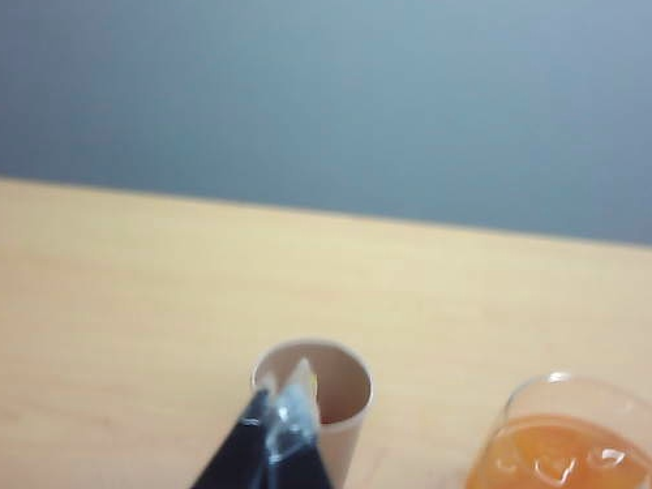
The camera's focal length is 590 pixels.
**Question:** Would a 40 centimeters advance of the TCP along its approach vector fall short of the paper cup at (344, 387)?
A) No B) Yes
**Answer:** A

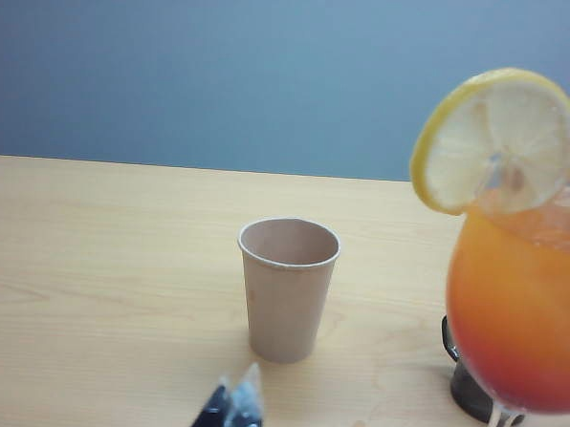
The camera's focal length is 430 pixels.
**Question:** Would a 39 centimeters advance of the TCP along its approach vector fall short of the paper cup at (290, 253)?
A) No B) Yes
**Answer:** A

